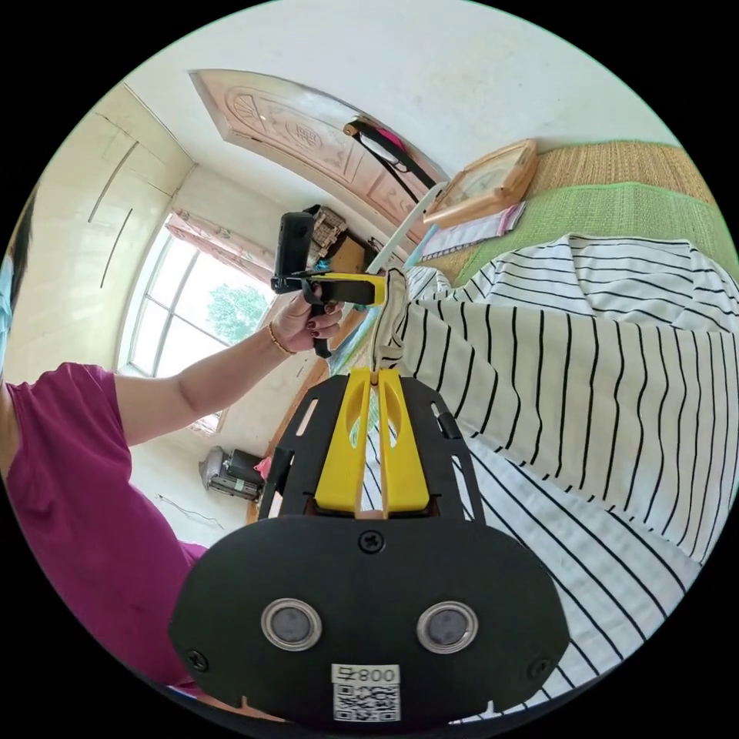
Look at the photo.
- What's the distance from my viewpoint to the spot at pixel (256, 258)? Measure in centimetres.
- 232 cm
- From this vantage point, how far off is the spot at pixel (246, 297)? Measure in centimetres.
- 272 cm
- Looking at this photo, what's the depth of the spot at pixel (499, 499)? Measure in centimetres.
- 19 cm
- Let me check the distance from the spot at pixel (246, 297) to the spot at pixel (499, 499). Measure in centimetres.
- 345 cm
- Who's closer to the camera, the spot at pixel (286, 411) or the spot at pixel (226, 343)?
- The spot at pixel (226, 343)
- Kindly provide the distance between the spot at pixel (353, 240) and the spot at pixel (200, 333). Measure in centimetres.
- 271 cm
- 100 cm — is the spot at pixel (353, 240) closer than that to the camera? True or false?
- False
